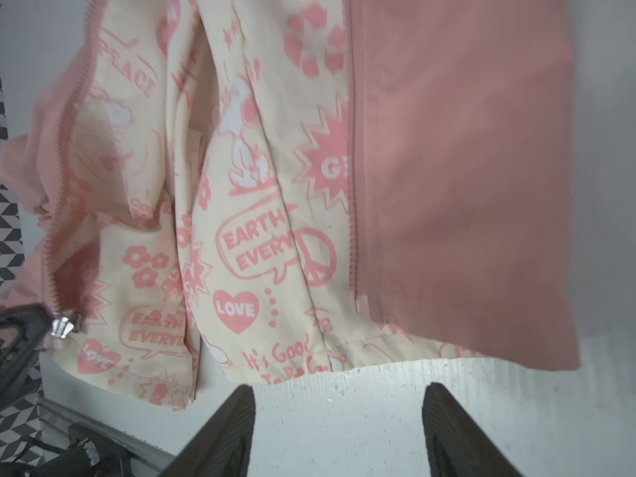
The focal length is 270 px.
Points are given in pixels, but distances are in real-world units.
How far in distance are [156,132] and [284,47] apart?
127mm

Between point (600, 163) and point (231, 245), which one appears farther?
point (231, 245)

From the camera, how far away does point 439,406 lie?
0.262ft

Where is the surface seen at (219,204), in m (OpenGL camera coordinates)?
(-0.057, 0.018, -0.156)

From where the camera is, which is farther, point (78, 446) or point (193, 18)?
point (78, 446)

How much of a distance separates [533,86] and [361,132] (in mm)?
69

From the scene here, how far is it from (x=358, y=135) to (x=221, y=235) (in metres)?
0.094

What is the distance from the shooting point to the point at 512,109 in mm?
106

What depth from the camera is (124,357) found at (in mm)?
209

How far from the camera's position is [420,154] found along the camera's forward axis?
0.388 ft

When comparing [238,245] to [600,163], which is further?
[238,245]

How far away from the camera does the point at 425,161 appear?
118mm

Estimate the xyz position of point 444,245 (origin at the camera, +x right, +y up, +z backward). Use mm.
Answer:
(58, -3, -119)

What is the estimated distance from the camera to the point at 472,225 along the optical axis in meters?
0.114

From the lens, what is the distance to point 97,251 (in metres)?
0.204

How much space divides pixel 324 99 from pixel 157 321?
20.9 cm

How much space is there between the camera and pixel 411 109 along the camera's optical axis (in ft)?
0.386

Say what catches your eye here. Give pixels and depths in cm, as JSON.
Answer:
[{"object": "metal slider", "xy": [63, 325], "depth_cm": 18.4}]
